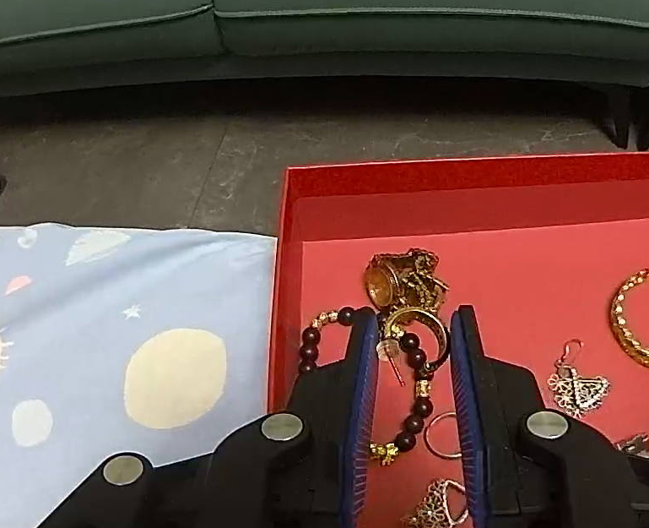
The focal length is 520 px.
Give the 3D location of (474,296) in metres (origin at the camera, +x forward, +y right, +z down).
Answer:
(0.235, 0.069, 0.016)

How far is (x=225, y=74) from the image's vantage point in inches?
30.62

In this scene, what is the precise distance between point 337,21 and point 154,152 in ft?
1.557

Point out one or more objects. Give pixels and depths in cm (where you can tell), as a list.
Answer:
- dark bead bracelet (422, 391)
- silver earring (575, 387): 19.8 cm
- red tray (527, 264): 24.1 cm
- gold watch (402, 281): 22.9 cm
- gold hoop earring (415, 323)

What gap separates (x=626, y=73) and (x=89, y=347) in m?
0.813

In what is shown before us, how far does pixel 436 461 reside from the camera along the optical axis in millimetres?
190

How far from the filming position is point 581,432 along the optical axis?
74 mm

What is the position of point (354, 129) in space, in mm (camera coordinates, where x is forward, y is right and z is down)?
(934, 51, -244)

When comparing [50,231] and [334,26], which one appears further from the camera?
[334,26]

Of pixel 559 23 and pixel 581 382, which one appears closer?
pixel 581 382

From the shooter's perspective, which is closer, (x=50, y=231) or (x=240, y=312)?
(x=240, y=312)

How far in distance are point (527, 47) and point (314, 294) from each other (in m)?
0.579

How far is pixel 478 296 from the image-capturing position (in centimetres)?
23.4

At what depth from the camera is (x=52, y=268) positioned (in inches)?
10.36

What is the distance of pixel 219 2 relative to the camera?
65.5cm

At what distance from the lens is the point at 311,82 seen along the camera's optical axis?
1.045 meters

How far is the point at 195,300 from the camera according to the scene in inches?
9.80

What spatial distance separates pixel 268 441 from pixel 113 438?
0.531ft
